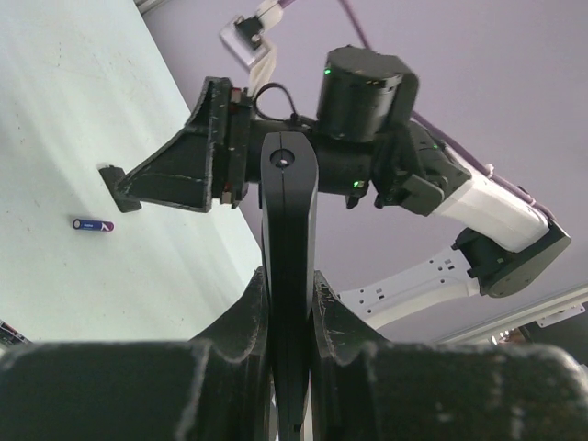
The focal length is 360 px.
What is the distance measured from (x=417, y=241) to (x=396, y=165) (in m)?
0.54

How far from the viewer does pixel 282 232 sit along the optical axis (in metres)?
0.08

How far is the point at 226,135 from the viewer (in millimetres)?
280

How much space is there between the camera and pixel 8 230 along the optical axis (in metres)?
0.28

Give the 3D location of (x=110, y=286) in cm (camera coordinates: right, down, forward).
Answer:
(-18.3, 6.1, 35.0)

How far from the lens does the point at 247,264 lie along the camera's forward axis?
2.321 feet

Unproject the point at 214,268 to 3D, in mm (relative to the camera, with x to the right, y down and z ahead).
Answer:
(-131, 72, 568)

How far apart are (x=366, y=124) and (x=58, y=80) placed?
1.217 feet

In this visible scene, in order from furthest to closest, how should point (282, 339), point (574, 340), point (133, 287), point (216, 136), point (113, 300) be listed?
point (574, 340) > point (133, 287) > point (113, 300) > point (216, 136) > point (282, 339)

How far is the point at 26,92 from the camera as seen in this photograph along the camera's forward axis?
360mm

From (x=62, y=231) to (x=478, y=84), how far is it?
76.4cm

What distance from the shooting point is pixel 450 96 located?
737 mm

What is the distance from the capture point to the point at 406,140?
31.1cm

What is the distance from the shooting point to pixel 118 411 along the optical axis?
32mm

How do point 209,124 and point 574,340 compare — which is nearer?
point 209,124

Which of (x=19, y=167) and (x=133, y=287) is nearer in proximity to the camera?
(x=19, y=167)

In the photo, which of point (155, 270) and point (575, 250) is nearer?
point (155, 270)

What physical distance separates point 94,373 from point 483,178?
0.41 meters

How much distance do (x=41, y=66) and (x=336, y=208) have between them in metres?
0.59

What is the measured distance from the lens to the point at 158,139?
23.11 inches

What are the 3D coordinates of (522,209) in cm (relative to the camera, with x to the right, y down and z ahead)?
(25.7, -1.6, 40.6)

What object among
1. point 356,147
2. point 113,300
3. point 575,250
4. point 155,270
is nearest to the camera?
point 356,147

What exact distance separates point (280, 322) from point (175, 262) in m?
0.41
